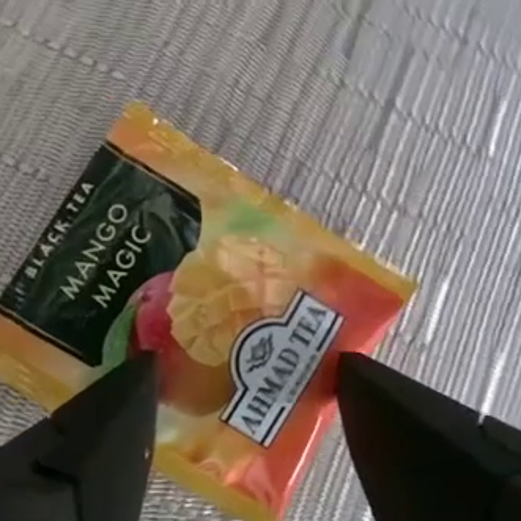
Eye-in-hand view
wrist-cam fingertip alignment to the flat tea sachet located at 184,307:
1.5 centimeters left, 1.3 centimeters up
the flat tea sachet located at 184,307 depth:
10.9 centimeters
